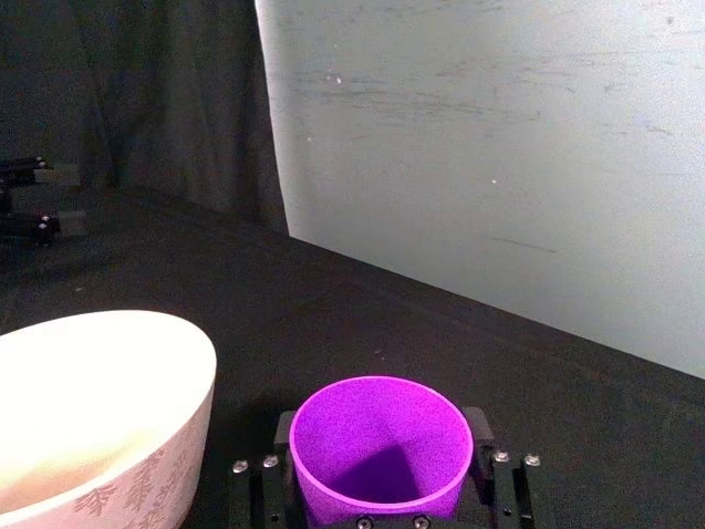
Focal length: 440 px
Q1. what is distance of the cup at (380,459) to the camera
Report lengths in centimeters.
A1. about 16.4 centimeters

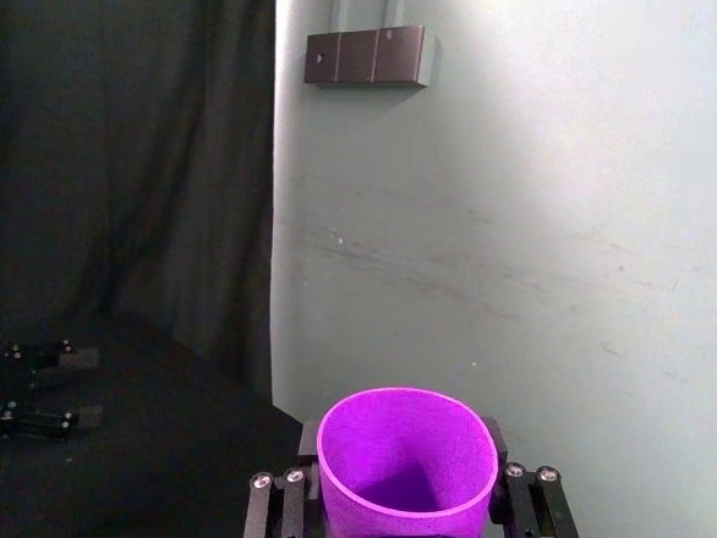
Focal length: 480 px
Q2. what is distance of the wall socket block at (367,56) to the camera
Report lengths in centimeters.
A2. about 81.8 centimeters

